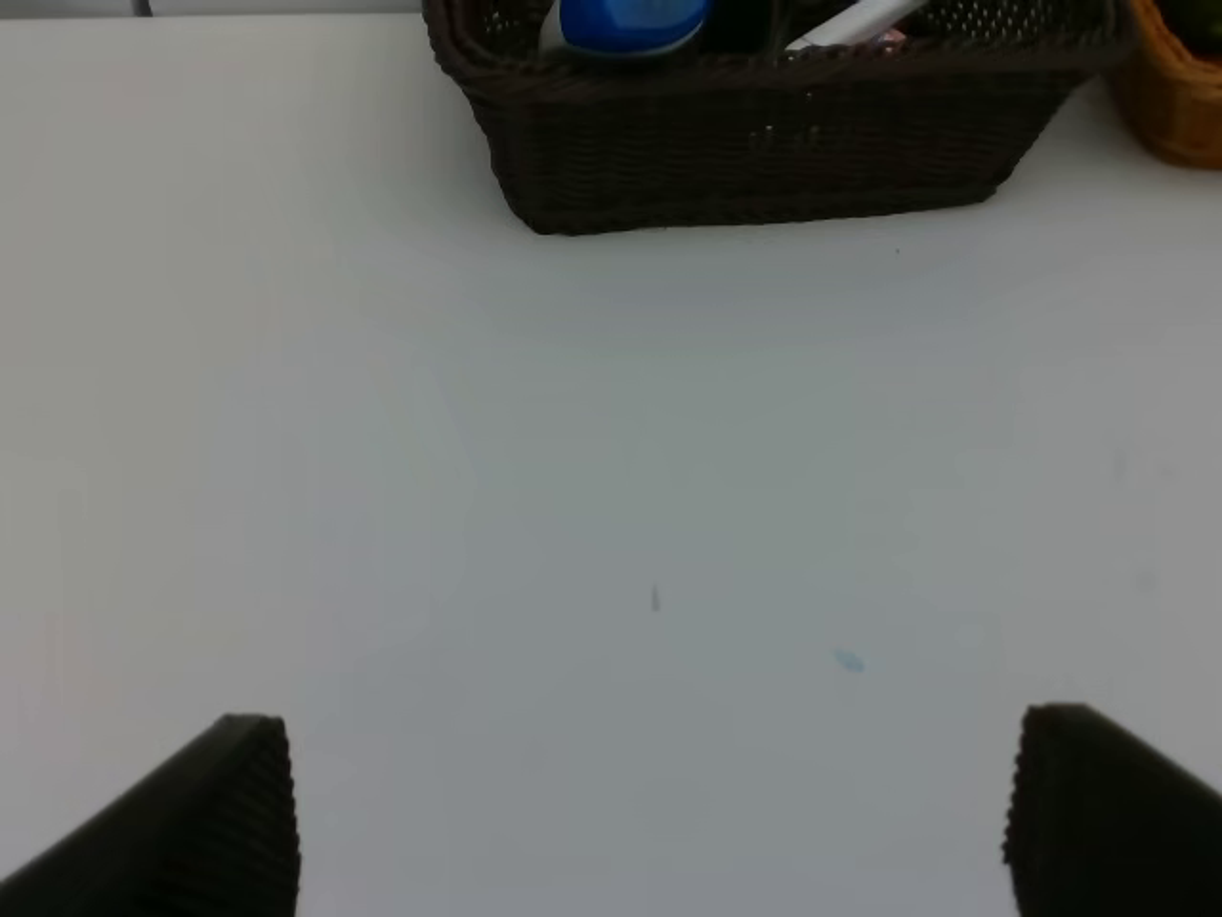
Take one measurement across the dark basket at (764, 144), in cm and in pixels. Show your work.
Actual size ≈ 25.0 cm
Opposite edges: (474, 117), (1051, 117)
Size in pixels = 1051 - 474 = 577 px
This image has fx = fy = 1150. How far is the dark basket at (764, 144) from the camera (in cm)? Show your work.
Depth = focal length * actual size / size in pixels = 1150 * 25.0 / 577 = 49.8 cm
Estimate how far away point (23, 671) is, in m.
0.402
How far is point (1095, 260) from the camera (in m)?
0.549
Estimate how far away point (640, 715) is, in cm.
40.5
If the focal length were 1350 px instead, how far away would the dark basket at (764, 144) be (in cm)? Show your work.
Depth = focal length * actual size / size in pixels = 1350 * 25.0 / 577 = 58.5 cm
